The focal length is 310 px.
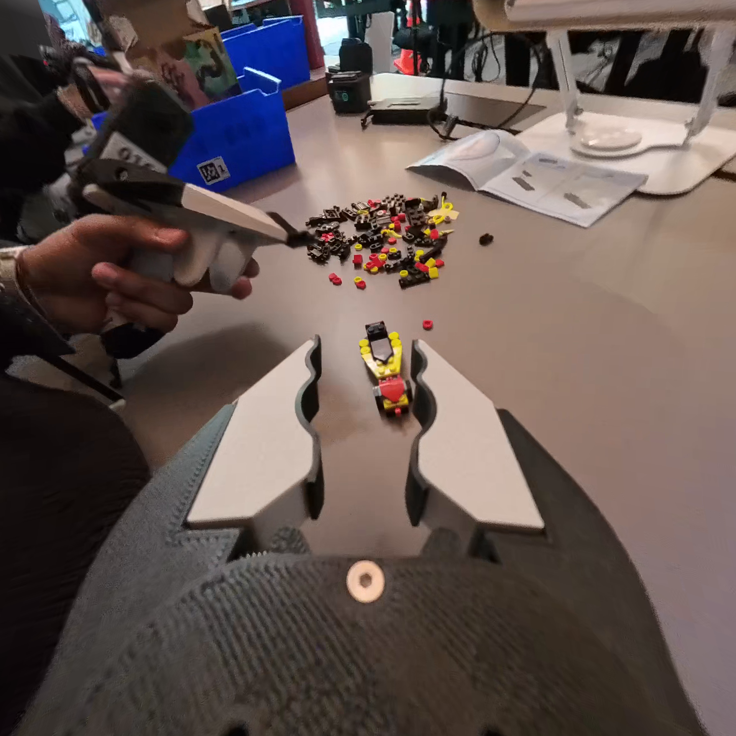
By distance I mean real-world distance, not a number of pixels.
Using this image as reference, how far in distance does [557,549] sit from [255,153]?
608 millimetres

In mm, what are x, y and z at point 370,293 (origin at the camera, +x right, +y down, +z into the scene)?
(2, -72, 297)

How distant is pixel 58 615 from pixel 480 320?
305 millimetres

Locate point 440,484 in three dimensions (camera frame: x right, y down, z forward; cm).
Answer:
(1.6, 2.6, 7.0)

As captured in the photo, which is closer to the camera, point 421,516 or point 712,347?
point 421,516

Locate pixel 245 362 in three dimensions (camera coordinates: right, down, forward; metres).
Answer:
(-0.106, -0.005, 0.269)

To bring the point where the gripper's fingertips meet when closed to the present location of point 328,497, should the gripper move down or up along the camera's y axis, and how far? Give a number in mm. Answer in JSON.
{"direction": "down", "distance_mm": 94}

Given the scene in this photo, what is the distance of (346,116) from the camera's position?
0.63 m

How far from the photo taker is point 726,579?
5.50 inches

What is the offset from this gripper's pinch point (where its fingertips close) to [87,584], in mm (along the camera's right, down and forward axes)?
(-48, 51, -100)

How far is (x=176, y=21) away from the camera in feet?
1.52

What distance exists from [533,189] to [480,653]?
0.43m

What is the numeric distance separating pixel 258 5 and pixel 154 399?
406.4 cm

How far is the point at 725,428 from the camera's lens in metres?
0.18

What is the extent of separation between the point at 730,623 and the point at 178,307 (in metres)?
0.35

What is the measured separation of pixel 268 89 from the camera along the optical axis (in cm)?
49.6

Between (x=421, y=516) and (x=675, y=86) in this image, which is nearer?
(x=421, y=516)

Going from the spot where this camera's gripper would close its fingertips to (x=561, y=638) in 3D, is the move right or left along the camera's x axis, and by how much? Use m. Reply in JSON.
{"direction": "right", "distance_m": 0.028}

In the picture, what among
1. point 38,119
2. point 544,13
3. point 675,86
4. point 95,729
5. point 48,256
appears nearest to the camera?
point 95,729

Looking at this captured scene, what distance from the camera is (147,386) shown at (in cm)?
27.0

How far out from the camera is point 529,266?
0.28 metres

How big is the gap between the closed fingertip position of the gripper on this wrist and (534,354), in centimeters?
14.3

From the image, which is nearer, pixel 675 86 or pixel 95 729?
pixel 95 729

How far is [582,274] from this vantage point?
0.27m

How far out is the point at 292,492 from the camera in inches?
2.67

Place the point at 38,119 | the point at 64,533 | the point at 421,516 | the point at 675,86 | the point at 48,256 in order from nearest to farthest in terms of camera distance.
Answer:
the point at 421,516 < the point at 64,533 < the point at 48,256 < the point at 38,119 < the point at 675,86

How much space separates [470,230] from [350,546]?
1.039ft
